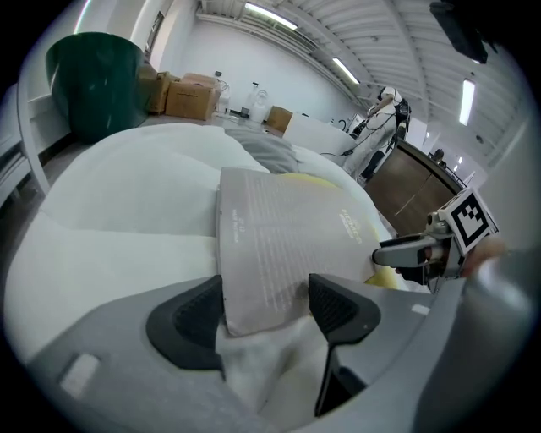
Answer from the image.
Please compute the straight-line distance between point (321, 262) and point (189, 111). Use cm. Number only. 193.5
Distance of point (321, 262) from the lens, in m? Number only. 0.106
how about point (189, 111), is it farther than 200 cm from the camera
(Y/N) N
